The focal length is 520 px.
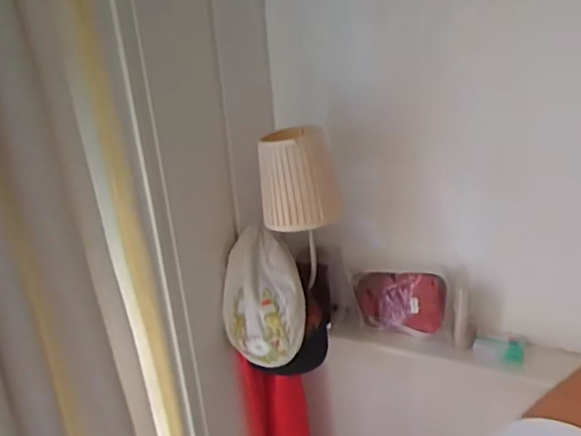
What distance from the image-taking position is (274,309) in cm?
95.6

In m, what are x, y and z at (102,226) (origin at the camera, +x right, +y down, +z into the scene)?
(-0.178, 0.008, 0.496)

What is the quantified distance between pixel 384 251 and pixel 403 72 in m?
0.379

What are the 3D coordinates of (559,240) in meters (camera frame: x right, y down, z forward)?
(0.503, 0.042, 0.981)

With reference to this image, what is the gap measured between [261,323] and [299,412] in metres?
0.453

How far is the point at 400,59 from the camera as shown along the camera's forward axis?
1009mm

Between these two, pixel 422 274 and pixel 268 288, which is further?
pixel 422 274

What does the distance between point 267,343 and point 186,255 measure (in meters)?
0.225

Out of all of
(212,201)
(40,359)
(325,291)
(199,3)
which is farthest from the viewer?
(325,291)

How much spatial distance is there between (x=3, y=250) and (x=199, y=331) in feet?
2.166

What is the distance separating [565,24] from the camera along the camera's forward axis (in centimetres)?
87.7

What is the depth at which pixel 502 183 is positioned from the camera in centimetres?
101.5

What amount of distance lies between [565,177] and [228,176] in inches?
24.72

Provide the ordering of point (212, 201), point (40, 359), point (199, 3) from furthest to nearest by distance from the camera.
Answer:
point (212, 201), point (199, 3), point (40, 359)

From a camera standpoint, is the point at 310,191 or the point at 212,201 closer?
the point at 310,191

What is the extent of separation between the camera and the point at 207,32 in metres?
0.900

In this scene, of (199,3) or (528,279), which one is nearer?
(199,3)

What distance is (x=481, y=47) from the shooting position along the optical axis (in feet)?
3.128

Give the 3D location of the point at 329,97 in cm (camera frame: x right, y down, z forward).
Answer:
(7.7, -23.5, 102.1)

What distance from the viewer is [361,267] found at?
46.20 inches

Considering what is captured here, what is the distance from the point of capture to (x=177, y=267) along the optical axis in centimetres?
90.6

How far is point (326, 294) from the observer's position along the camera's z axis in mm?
1126

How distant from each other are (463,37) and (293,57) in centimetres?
38.5
